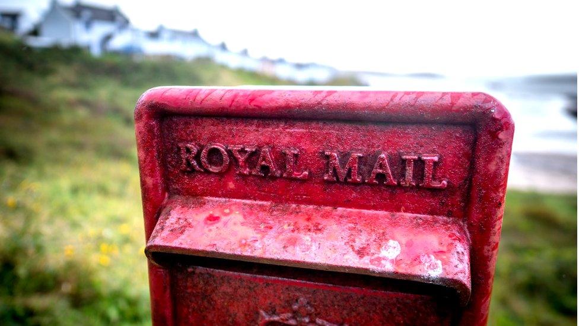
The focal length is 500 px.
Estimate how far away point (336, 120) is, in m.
0.334
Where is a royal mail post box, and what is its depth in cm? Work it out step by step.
Location: (321, 203)
Opposite edges: (143, 203), (502, 206)
Apparent size = √((502 - 143)² + (206 - 203)²) = 359 px
True size ≈ 24.8 cm
Depth = focal length · true size / apparent size = 500 · 24.8 / 359 = 34.5 cm
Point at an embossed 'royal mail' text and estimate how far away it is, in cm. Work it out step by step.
Location: (296, 171)
Opposite edges: (180, 154), (446, 180)
Apparent size = √((446 - 180)² + (180 - 154)²) = 267 px
True size ≈ 18.7 cm
Depth = focal length · true size / apparent size = 500 · 18.7 / 267 = 35.0 cm
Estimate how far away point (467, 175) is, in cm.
32.3
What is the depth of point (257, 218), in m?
0.353
